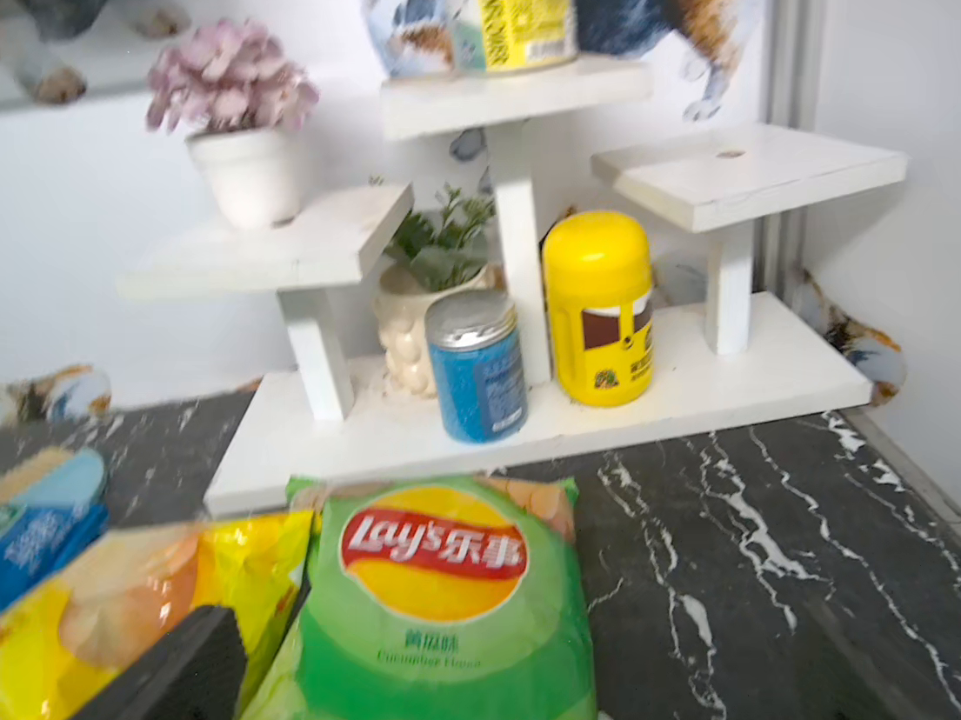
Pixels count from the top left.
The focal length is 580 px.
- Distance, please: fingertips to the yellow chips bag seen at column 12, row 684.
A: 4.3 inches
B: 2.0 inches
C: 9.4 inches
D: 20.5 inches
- C
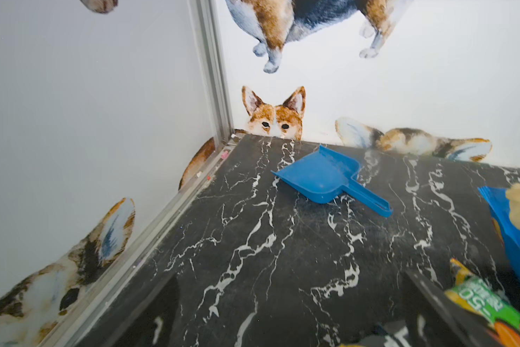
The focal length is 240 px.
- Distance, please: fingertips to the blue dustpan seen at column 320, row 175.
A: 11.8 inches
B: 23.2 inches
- A
